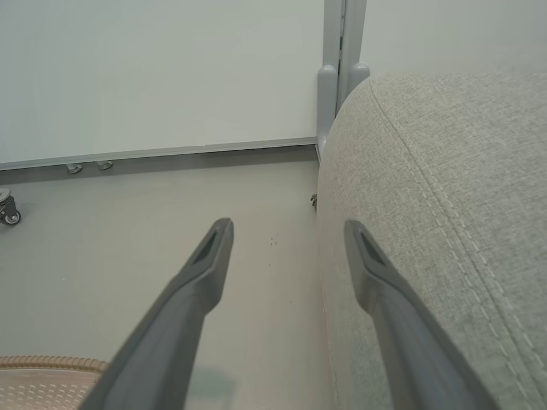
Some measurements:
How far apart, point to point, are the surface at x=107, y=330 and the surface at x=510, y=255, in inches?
20.6 inches

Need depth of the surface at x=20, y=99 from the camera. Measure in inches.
22.8 inches

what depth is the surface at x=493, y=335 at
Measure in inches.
3.8 inches

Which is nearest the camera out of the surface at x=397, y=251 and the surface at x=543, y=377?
the surface at x=543, y=377

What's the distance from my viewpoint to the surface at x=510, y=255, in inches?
4.2 inches

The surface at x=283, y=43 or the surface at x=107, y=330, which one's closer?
the surface at x=107, y=330

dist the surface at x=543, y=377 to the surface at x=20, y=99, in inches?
33.1 inches

